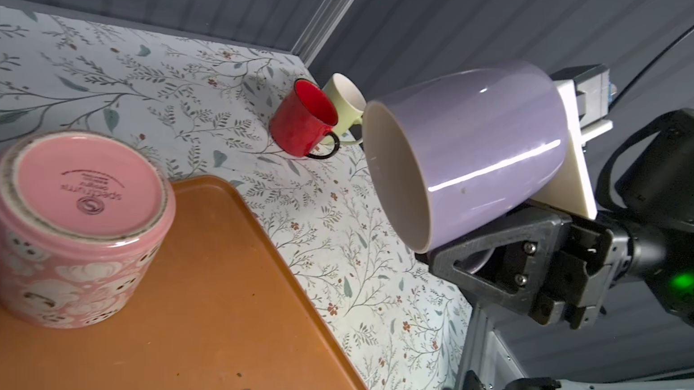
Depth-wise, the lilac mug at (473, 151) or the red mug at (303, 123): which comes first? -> the lilac mug
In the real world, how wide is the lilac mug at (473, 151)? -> approximately 2.9 inches
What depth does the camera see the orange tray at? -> approximately 9.4 inches
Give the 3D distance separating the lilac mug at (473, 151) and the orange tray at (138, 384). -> approximately 11.3 inches
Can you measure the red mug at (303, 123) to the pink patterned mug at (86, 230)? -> approximately 13.9 inches
